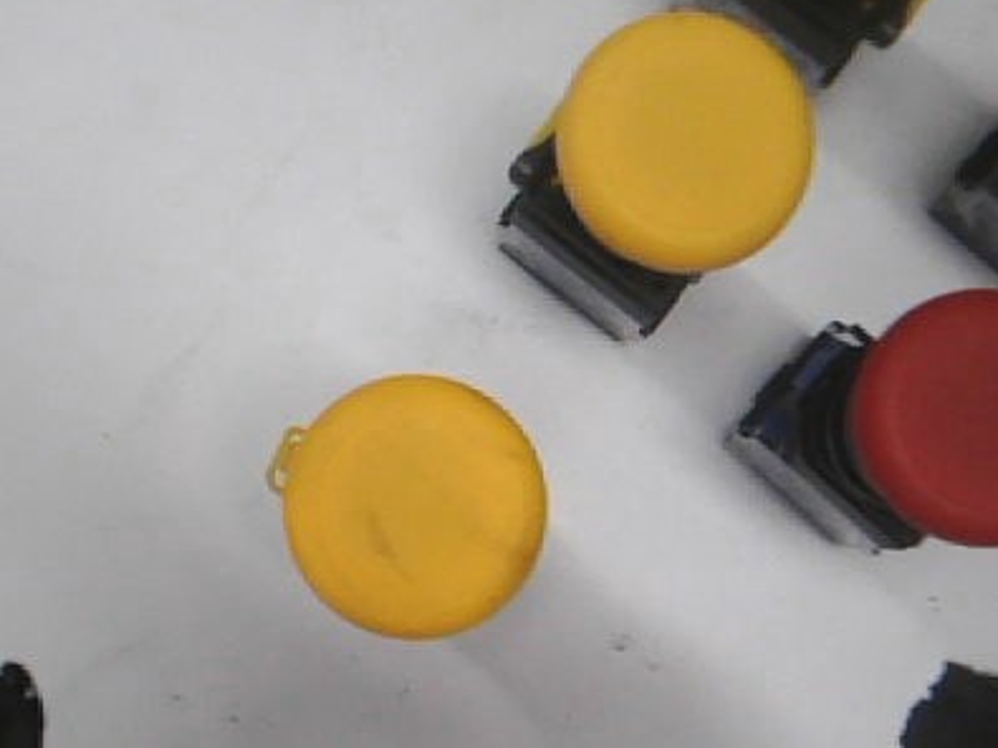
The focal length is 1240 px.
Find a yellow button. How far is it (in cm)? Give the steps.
Location: (688, 120)
Endpoints: (684, 13), (684, 271)
Apparent size = 271 - 13 = 258 px
Physical size ≈ 3.7 cm
Distance from the camera = focal length * physical size / apparent size = 1240 * 3.7 / 258 = 17.8 cm
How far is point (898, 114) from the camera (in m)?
0.260
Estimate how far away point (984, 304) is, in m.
0.184
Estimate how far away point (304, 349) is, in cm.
24.9
